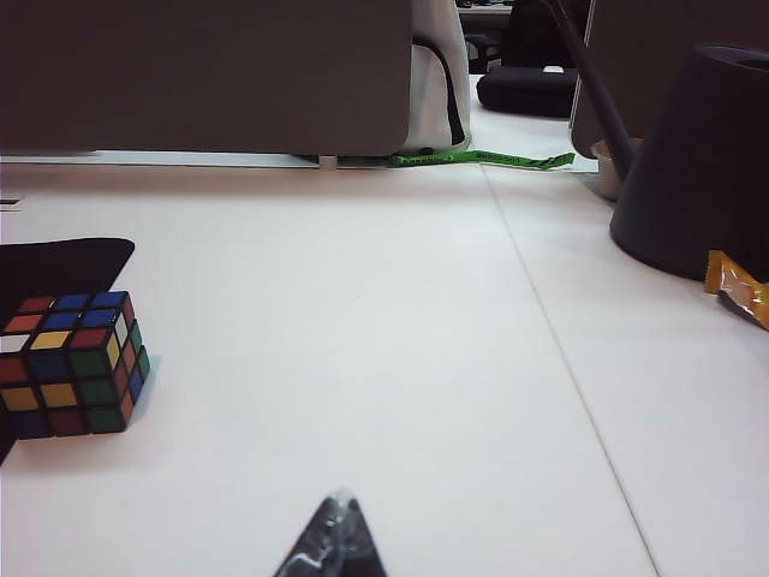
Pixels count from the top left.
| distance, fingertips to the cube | 236 mm |
